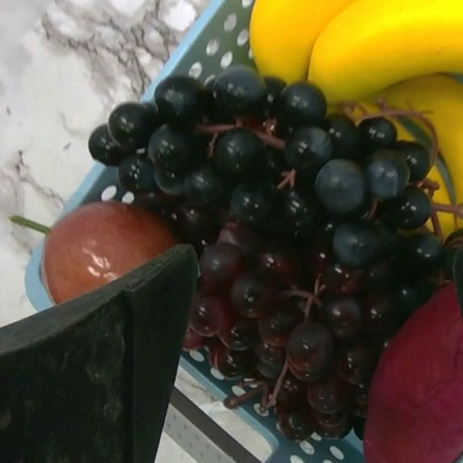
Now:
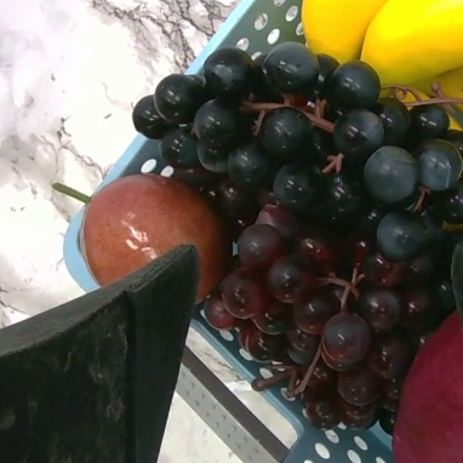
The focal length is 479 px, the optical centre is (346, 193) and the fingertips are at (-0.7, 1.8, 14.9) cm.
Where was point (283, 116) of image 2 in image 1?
[234, 137]
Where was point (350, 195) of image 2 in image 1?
[306, 209]
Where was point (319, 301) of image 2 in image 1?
[282, 313]
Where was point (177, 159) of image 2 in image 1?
[135, 184]
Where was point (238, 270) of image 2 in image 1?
[201, 289]
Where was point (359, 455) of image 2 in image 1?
out of view
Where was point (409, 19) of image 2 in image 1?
[350, 39]
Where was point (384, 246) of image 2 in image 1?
[340, 256]
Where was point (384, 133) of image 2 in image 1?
[333, 147]
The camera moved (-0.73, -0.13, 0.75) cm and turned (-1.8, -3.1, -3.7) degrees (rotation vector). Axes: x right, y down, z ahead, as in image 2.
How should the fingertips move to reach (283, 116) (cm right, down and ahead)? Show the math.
Same point in image 1: (234, 137)
Lens distortion: small
Without the rotation = (234, 137) rotated by (1.8, 3.1, 3.7) degrees = (265, 116)
Parallax in x = 265 - 283 = -18 px
Pixels from centre = 265 - 346 = -81 px
Depth = (focal length * move right - pixels from centre * move ahead) / parallax = (479 * (-0.73) - (-81) * 0.75) / (-18) = (-349.67 - (-60.75)) / (-18) = -288.92 / (-18) = 16.1 cm
Right of the camera = (x - centre x) * depth / focal length = (283 - 346) * 16.1 / 479 = -2.1 cm
Down from the camera = (y - centre y) * depth / focal length = (116 - 193) * 16.1 / 479 = -2.6 cm
Offset = (right, down, depth) - fingertips = (-2.1, -2.6, 16.1) - (-0.7, 1.8, 14.9) = (-1.4, -4.4, 1.2) cm
Would the fingertips close on that exact spot? no
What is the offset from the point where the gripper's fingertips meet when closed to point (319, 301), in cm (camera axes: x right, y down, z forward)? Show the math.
Same point in image 1: (282, 313)
Lens distortion: small
Without the rotation = (282, 313) rotated by (1.8, 3.1, 3.7) degrees = (302, 293)
Parallax in x = 302 - 319 = -17 px
Pixels from centre = 302 - 346 = -44 px
Depth = (focal length * move right - pixels from centre * move ahead) / parallax = (479 * (-0.73) - (-44) * 0.75) / (-17) = (-349.67 - (-33)) / (-17) = -316.67 / (-17) = 18.6 cm
Right of the camera = (x - centre x) * depth / focal length = (319 - 346) * 18.6 / 479 = -1.0 cm
Down from the camera = (y - centre y) * depth / focal length = (301 - 193) * 18.6 / 479 = 4.2 cm
Offset = (right, down, depth) - fingertips = (-1.0, 4.2, 18.6) - (-0.7, 1.8, 14.9) = (-0.3, 2.4, 3.7) cm
Would the fingertips close on that exact spot? no
